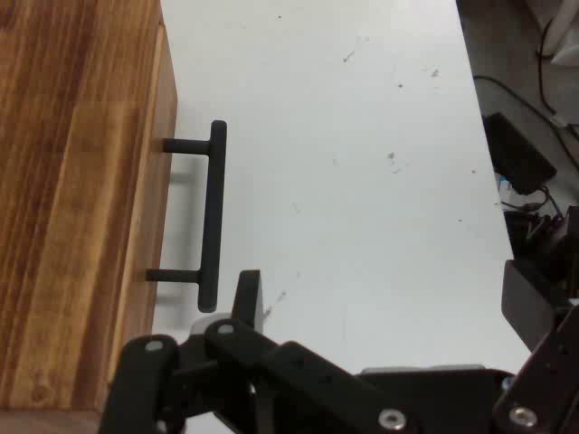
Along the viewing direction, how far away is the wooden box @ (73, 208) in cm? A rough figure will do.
37
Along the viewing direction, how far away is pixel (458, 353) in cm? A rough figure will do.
47
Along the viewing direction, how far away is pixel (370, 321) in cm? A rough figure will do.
47
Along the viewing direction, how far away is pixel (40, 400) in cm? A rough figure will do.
31
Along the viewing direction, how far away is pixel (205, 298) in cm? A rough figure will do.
42
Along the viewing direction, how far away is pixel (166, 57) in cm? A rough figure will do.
50
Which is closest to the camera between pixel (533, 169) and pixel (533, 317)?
pixel (533, 317)
